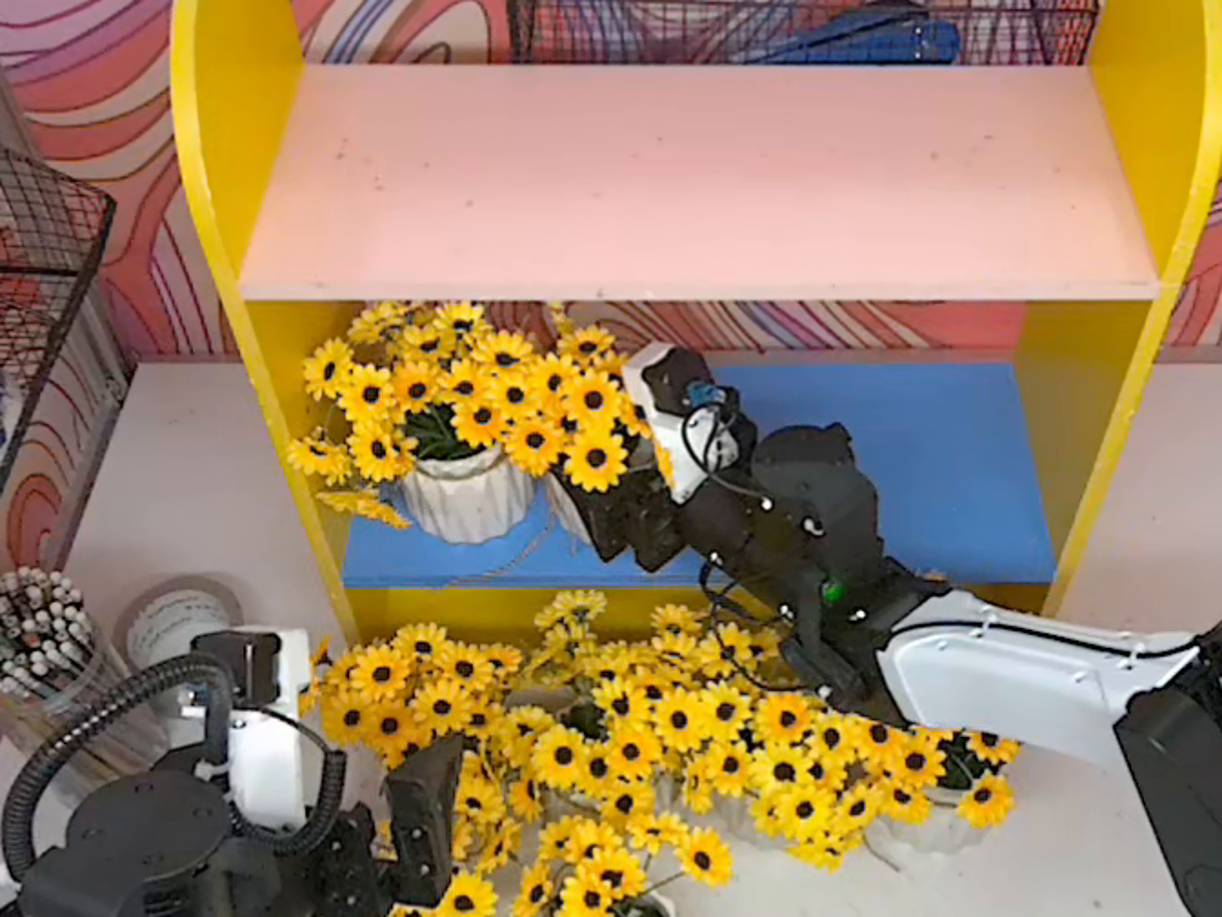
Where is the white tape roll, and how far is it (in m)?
(162, 617), 1.020 m
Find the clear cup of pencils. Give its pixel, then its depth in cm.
(31, 644), 81.6 cm
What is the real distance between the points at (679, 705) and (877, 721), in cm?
14.0
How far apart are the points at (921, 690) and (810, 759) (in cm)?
14.0
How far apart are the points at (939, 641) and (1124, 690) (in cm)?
12.3
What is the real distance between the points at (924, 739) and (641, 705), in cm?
17.6
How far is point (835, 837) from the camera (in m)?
0.808
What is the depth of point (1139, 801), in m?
0.559
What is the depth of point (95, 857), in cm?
47.4
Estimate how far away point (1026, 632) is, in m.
0.656
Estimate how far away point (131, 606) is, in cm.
101.0
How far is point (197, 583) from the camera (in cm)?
103.6
